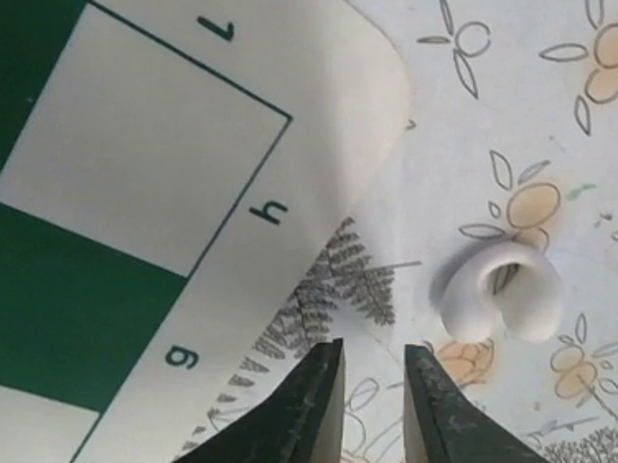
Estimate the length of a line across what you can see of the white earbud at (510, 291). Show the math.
True size ~ 2.8 cm
Endpoints: (443, 293), (560, 290)
Size in pixels = sqrt((560 - 443)**2 + (293 - 290)**2) = 117 px
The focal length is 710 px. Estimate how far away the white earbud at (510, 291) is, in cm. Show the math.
Depth = focal length * true size / size in pixels = 710 * 2.8 / 117 = 17.0 cm
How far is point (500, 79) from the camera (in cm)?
13.7
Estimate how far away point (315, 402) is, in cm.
10.6
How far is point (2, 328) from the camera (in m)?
0.131
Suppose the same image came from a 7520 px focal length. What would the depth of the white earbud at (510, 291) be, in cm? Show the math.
Depth = focal length * true size / size in pixels = 7520 * 2.8 / 117 = 180.0 cm
